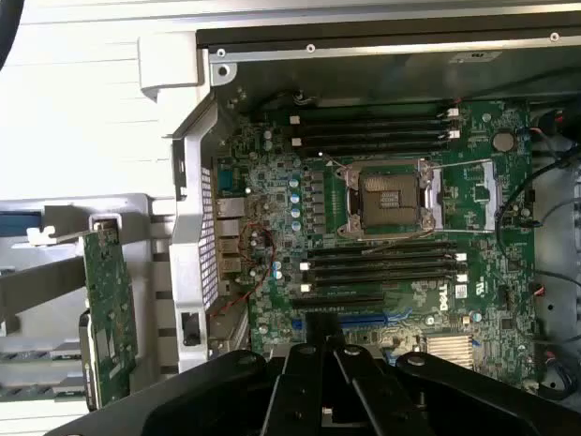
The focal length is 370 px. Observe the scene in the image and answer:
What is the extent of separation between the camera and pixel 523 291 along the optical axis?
1.198ft

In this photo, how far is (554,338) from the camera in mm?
365

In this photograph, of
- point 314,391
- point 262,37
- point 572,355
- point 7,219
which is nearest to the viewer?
point 314,391

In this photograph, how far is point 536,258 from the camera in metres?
0.374

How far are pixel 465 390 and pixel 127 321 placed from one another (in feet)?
1.078

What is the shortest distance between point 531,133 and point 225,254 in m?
0.319

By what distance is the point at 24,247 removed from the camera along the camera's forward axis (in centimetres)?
33.3

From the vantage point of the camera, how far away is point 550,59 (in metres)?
0.241

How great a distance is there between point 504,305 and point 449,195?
0.408 ft

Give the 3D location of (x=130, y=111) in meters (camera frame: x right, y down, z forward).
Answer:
(-0.163, -0.109, 0.375)

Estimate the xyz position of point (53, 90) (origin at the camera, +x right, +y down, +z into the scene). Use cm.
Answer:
(-24.2, -13.0, 37.5)

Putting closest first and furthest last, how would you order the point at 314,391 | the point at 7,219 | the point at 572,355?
the point at 314,391
the point at 7,219
the point at 572,355

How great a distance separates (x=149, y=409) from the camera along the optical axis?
0.080 m

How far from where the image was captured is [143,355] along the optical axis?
369 millimetres

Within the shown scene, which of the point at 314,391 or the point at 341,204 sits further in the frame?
the point at 341,204

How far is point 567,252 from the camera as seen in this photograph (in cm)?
37.5

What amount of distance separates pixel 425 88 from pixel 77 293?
383mm

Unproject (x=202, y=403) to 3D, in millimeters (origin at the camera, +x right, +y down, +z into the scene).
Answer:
(-21, 45, 88)

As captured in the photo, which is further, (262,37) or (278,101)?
(278,101)

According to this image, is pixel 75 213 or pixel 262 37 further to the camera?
pixel 75 213

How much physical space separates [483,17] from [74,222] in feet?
1.250

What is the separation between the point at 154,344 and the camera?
1.241 ft

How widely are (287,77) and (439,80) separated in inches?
4.93
